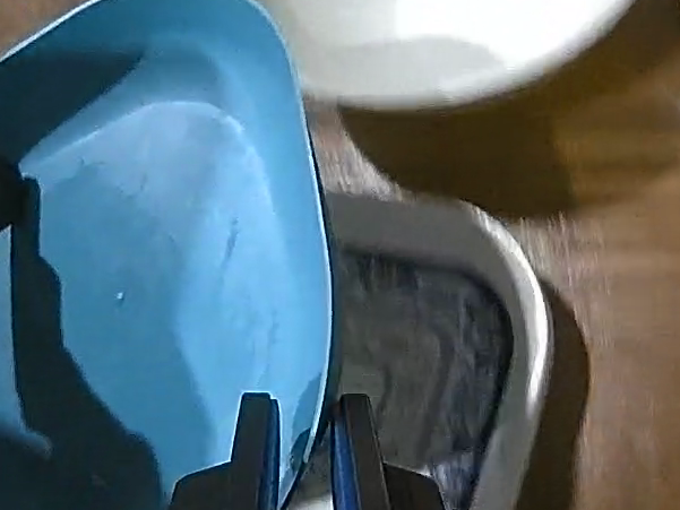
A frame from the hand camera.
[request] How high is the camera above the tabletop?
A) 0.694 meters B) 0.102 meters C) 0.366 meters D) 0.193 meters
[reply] D)
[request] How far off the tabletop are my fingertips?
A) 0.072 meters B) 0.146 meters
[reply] A)
